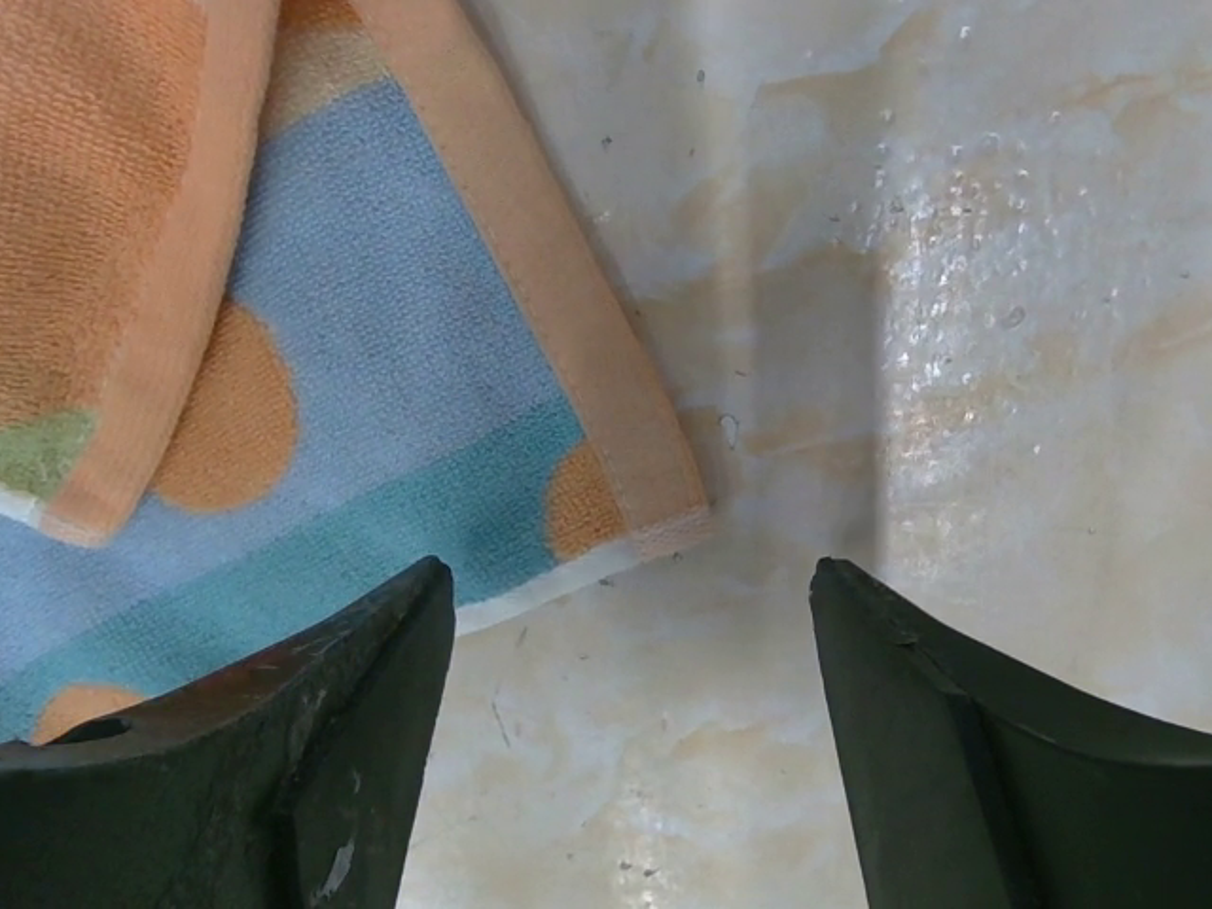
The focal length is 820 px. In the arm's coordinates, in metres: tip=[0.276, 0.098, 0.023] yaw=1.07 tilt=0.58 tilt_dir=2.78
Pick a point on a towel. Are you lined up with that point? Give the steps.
Towel: at (249, 351)
Going straight down, the gripper lands at: (641, 560)
Offset right in the picture ≈ -0.072 m
Offset up in the picture ≈ 0.038 m
Picture right, in the arm's axes = (cos(yaw), sin(yaw)) = (cos(1.07), sin(1.07)) = (0.480, 0.877)
Picture up, in the arm's axes = (-sin(yaw), cos(yaw)) = (-0.877, 0.480)
Move = offset right × picture right + offset up × picture up = -0.072 × (0.480, 0.877) + 0.038 × (-0.877, 0.480) = (-0.068, -0.045) m
New position = tip + move = (0.276, 0.098) + (-0.068, -0.045) = (0.208, 0.053) m
Length of the move = √((-0.068)² + (-0.045)²) = 0.082 m
Lined up (within 0.02 m)? 0.082 ≥ 0.02, so no
